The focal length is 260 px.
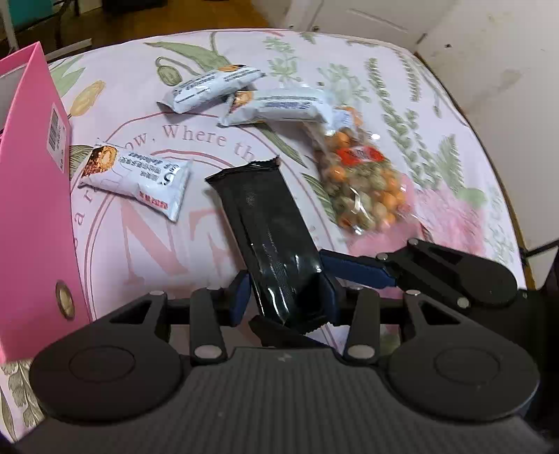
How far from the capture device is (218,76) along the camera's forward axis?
21.2 centimetres

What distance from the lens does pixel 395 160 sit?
0.280 m

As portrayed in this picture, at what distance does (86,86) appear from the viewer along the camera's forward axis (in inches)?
7.84

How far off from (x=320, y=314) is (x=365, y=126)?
0.747 ft

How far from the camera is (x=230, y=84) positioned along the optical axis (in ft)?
0.718

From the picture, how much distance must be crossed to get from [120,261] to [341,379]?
6.87 inches

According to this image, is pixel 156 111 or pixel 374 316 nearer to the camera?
pixel 374 316

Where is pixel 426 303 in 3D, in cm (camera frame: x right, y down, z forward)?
(5.3, 3.3, 8.2)

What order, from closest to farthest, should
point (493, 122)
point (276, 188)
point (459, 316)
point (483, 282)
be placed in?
point (459, 316) → point (483, 282) → point (276, 188) → point (493, 122)

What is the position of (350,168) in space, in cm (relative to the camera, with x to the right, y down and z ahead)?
(5.9, -4.1, 22.1)

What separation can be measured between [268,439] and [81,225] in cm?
20.5

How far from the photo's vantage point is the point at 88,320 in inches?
5.36

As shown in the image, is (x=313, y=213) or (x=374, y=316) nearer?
(x=374, y=316)

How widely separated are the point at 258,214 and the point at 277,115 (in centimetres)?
10.2

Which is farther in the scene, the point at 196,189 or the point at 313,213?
the point at 313,213

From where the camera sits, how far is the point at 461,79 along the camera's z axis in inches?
45.35

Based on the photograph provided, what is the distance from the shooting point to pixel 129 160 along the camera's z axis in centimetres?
16.8

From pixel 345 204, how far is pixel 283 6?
122.9 centimetres

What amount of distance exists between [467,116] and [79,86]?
5.754 feet

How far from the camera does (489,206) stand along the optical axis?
0.321m

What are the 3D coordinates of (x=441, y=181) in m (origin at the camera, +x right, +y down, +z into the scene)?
(0.208, -0.045, 0.296)

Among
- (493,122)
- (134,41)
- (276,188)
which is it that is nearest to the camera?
(276,188)

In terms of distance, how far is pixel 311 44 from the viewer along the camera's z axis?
0.336 meters
